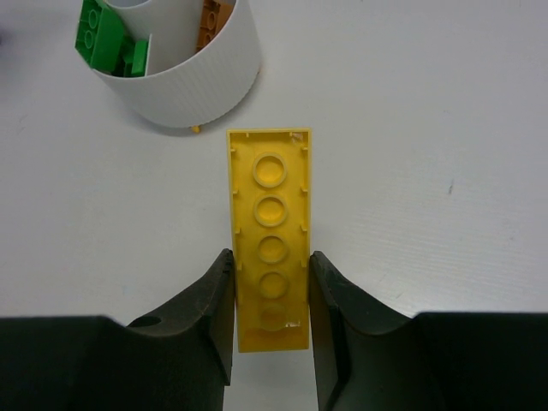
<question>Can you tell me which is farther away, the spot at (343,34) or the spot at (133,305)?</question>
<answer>The spot at (343,34).</answer>
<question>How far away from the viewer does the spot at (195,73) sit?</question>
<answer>263 millimeters.</answer>
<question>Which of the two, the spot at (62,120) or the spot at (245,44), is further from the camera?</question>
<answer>The spot at (62,120).</answer>
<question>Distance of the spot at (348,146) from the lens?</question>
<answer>305 millimeters.</answer>
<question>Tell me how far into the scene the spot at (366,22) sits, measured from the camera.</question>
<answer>346 millimeters.</answer>
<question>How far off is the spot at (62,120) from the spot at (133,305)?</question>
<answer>240 millimeters.</answer>
